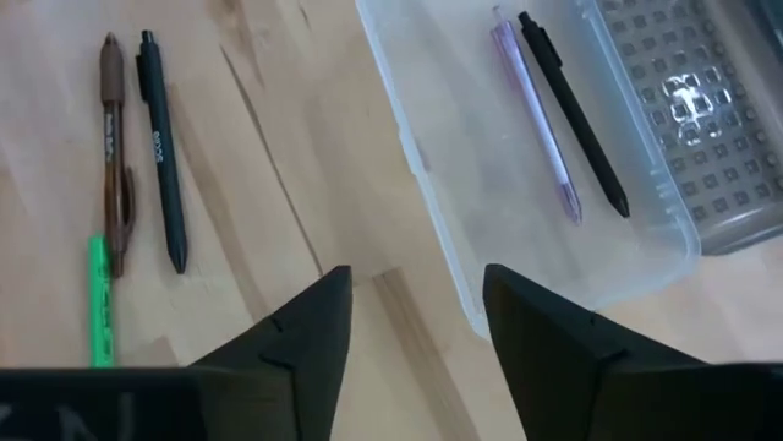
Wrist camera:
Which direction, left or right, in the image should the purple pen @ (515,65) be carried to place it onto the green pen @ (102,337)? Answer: Left.
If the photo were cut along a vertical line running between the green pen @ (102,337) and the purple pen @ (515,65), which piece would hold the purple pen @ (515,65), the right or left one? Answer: Right.
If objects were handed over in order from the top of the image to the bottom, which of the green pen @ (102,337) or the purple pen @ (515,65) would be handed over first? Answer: The purple pen.
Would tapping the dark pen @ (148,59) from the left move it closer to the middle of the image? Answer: Yes.
